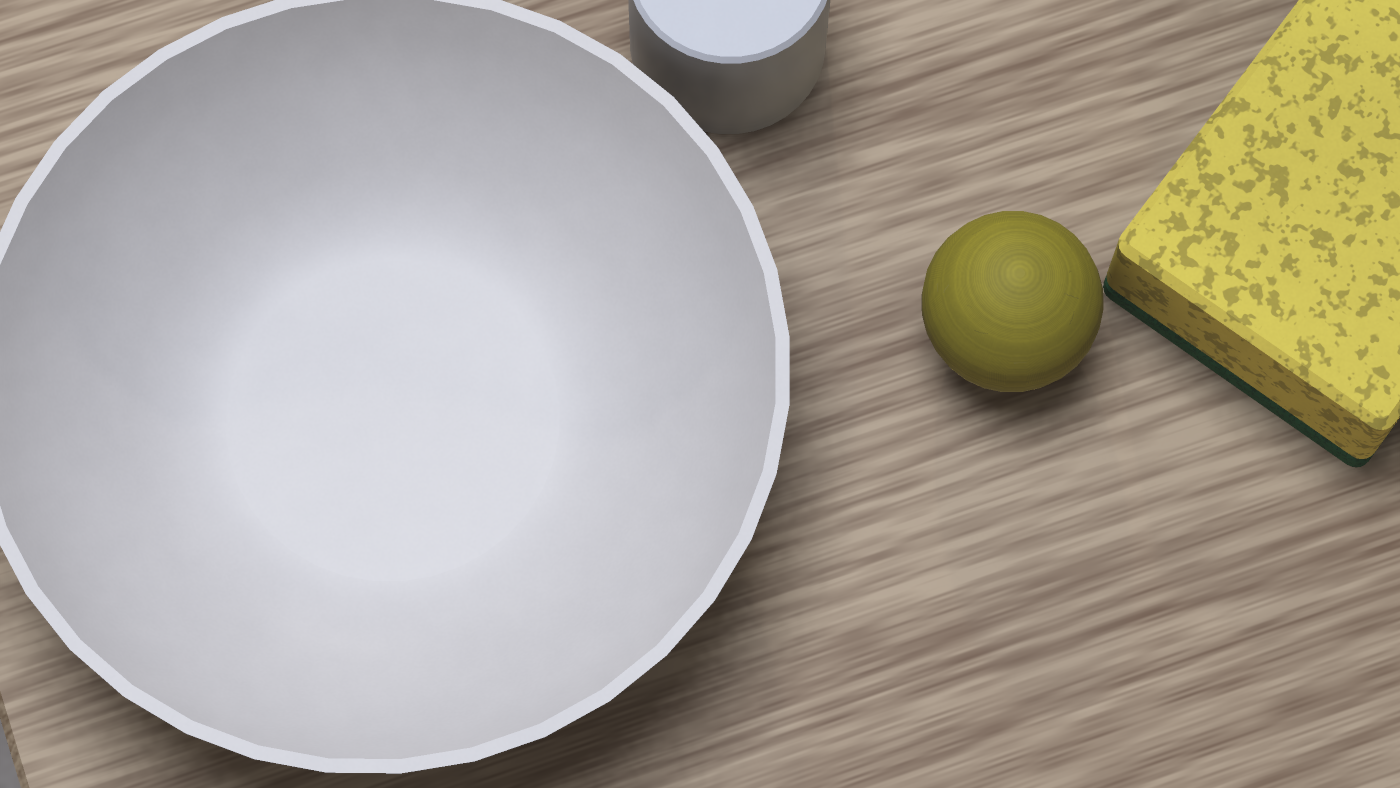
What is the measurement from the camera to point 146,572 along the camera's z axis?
79.5 centimetres

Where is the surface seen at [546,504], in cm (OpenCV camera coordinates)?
(-3.4, 2.5, 81.2)

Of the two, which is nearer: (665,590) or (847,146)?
(665,590)

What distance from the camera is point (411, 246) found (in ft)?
2.721

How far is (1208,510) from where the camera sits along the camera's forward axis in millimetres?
817

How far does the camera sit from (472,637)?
0.799 m

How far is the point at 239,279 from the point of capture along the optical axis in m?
0.826

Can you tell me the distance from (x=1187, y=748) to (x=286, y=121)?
0.801ft

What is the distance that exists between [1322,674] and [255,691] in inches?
9.21

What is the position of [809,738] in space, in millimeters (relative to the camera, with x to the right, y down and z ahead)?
(24, 76, 802)

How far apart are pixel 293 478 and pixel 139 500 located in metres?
0.035

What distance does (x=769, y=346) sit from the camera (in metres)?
0.784

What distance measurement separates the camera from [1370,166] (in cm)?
80.5

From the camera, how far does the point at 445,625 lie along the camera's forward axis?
803 millimetres

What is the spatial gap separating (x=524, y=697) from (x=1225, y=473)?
168 mm

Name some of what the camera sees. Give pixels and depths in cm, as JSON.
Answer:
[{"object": "ball", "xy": [1012, 301], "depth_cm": 79.0}]
